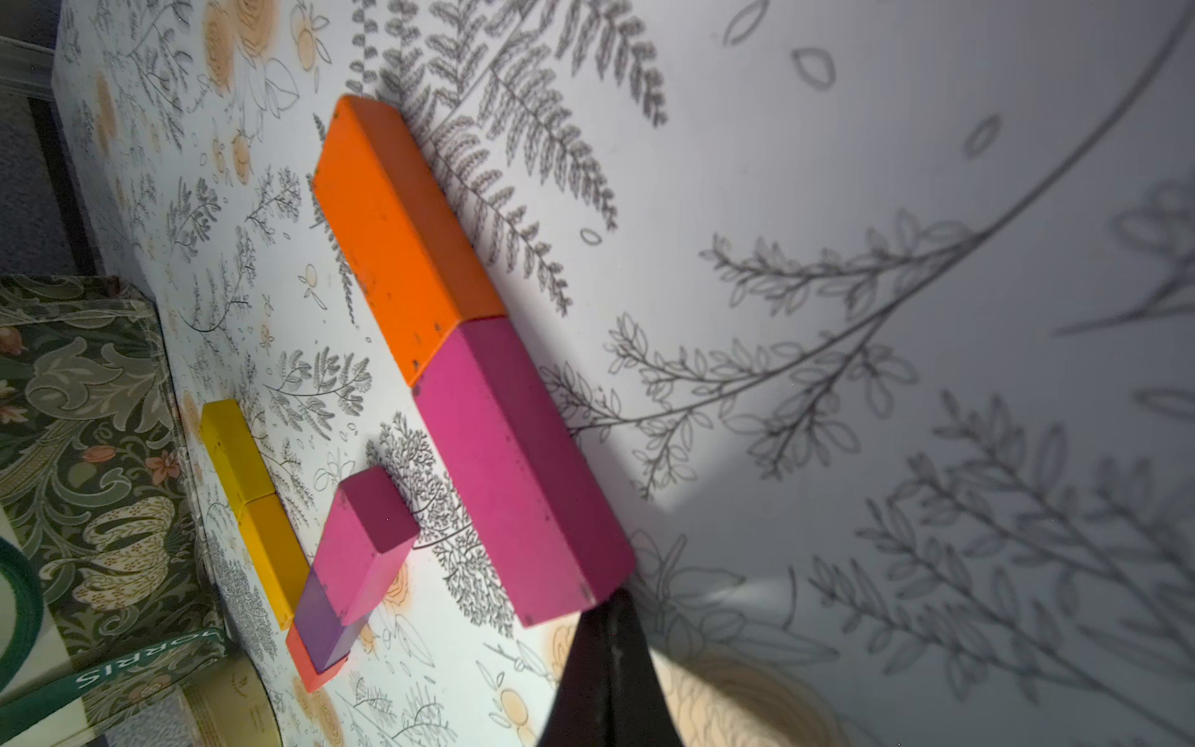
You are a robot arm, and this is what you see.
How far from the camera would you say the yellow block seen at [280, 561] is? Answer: 0.211 meters
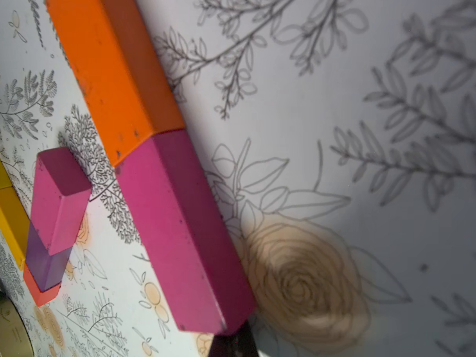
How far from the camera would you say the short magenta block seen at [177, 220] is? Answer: 0.078 meters
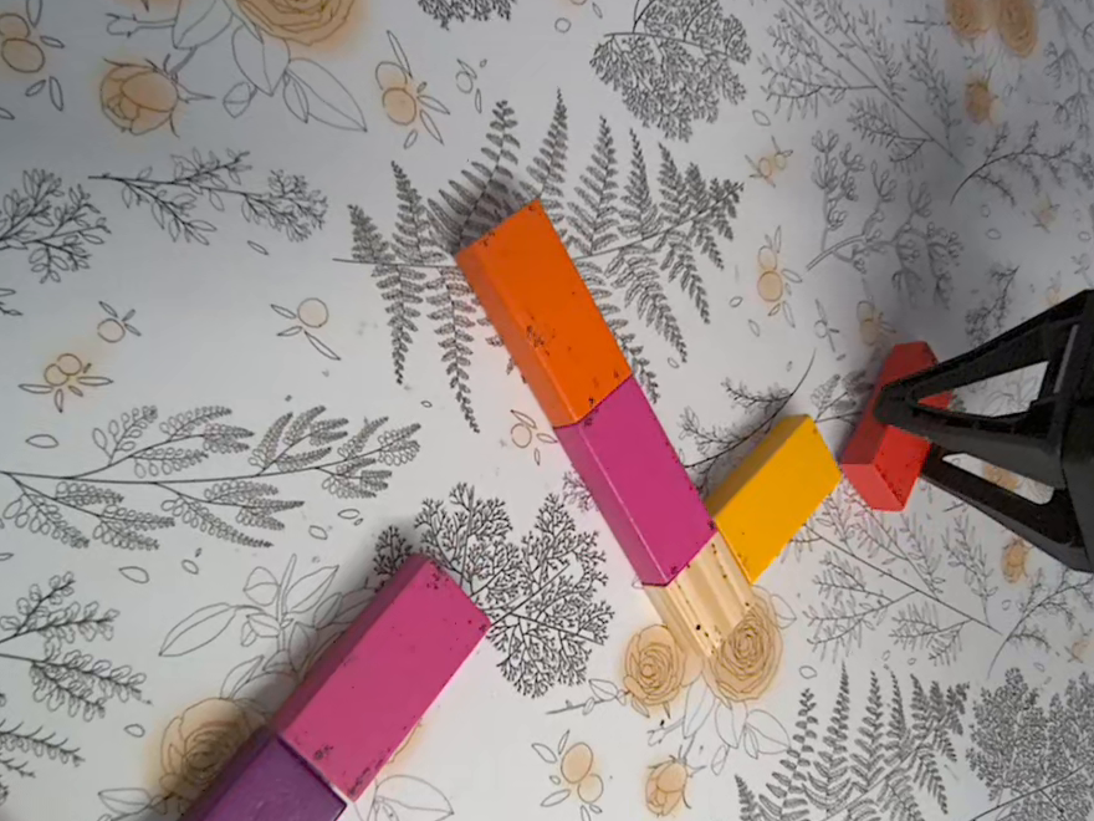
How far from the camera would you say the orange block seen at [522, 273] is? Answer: 0.256 meters
